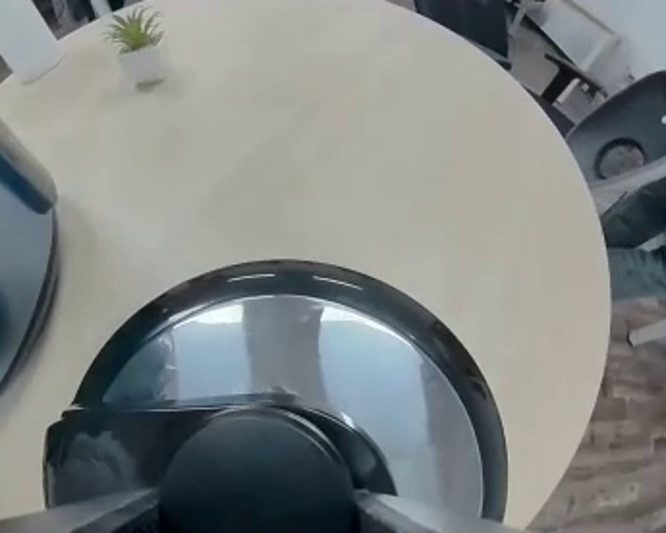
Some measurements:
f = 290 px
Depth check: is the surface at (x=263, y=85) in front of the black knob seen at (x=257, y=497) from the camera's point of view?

no

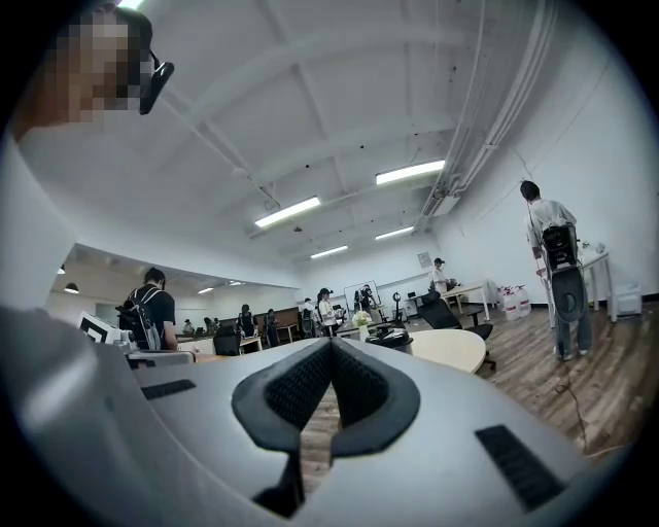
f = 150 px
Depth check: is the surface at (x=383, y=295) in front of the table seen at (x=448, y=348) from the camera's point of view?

no

